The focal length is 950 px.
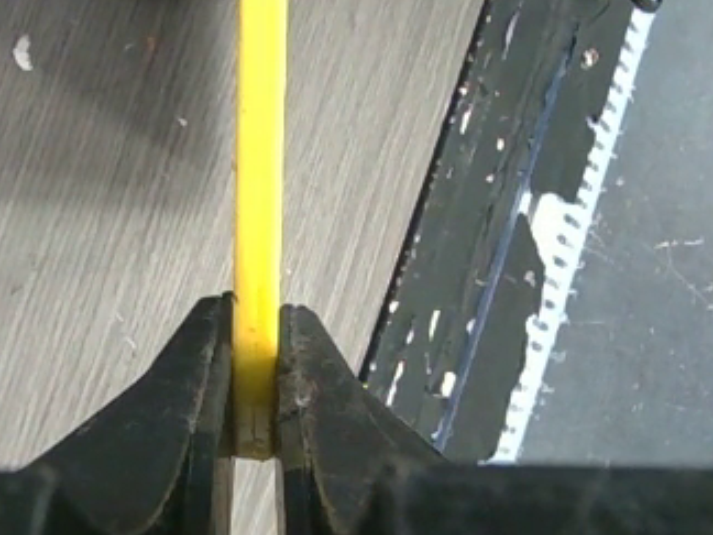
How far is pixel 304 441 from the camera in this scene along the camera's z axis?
90mm

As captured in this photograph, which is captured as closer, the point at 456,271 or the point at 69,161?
the point at 69,161

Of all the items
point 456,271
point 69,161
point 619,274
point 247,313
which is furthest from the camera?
point 619,274

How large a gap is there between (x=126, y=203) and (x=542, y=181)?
0.776ft

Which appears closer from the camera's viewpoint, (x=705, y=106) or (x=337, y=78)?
(x=337, y=78)

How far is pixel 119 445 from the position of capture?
8.6cm

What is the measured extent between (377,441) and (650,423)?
545 millimetres

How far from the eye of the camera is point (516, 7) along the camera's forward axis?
44.0cm

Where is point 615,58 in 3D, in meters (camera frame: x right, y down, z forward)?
(0.134, -0.110, 0.504)

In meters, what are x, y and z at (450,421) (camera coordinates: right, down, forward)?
(0.042, 0.071, 0.457)

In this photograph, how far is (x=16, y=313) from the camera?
29.2 cm

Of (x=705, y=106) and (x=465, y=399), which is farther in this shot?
(x=705, y=106)

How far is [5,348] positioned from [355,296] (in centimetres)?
15.5

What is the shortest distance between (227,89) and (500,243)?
0.18 m

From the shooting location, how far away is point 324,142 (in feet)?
1.22

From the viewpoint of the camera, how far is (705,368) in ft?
2.11

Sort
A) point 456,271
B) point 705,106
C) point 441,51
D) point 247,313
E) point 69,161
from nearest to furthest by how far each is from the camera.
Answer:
1. point 247,313
2. point 69,161
3. point 441,51
4. point 456,271
5. point 705,106

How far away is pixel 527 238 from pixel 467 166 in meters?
0.06

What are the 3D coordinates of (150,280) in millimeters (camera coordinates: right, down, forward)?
(-72, 4, 326)

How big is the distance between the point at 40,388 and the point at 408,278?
0.576 ft

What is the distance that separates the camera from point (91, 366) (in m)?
0.32

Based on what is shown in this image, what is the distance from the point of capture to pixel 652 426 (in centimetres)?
60.5

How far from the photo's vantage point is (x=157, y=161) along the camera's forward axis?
31.9 cm
